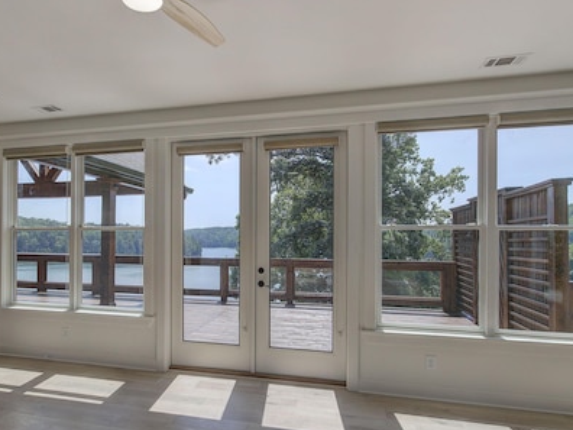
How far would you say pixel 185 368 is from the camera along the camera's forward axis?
3802mm

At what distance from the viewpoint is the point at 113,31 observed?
2332mm

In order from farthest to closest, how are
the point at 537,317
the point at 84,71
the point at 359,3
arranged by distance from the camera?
the point at 537,317, the point at 84,71, the point at 359,3

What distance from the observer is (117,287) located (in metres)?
3.98

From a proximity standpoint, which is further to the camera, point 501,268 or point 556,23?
point 501,268

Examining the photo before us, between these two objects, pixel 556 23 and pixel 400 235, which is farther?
pixel 400 235

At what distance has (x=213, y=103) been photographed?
3680 mm

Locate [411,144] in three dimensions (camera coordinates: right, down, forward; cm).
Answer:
(107, -62, 369)

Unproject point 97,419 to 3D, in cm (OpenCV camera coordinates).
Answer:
(-140, 151, 265)

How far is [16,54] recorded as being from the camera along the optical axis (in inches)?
99.9

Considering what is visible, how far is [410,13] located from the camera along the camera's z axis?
2385mm

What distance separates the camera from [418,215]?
3.66m

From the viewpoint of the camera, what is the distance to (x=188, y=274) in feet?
12.8

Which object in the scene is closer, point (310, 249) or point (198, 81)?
point (198, 81)

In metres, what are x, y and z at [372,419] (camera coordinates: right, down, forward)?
(0.63, 1.54, 2.97)

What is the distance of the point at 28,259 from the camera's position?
4.15 m

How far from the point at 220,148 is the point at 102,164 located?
140 centimetres

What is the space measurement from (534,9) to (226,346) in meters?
3.41

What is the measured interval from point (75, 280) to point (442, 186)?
3.81 m

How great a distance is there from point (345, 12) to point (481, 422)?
2.98 metres

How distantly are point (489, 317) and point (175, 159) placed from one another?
3218mm

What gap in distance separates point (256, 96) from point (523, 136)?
2.23 metres

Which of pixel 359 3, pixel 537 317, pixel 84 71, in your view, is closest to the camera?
pixel 359 3
